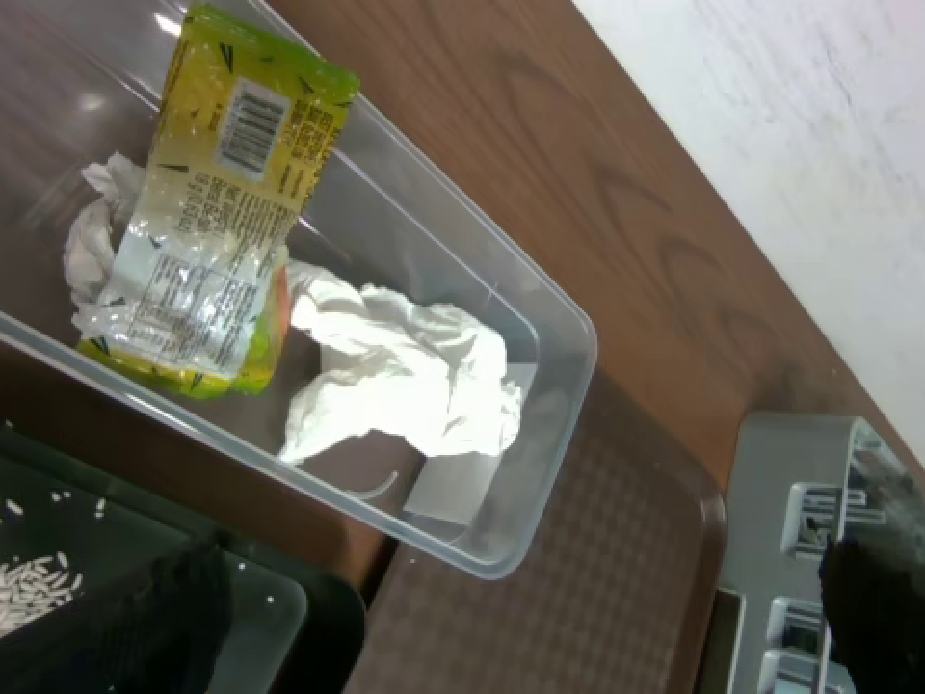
Operator: Determine if the end effector, advanced 40 cm along its pointing direction, would still be short of the tissue at [413, 384]. Write 1 for yes and 0 for no.
Robot: 0
Operator: How much left-right adjustment before the fingers are lined up with the tissue at [413, 384]?
Robot: left by 4.9 cm
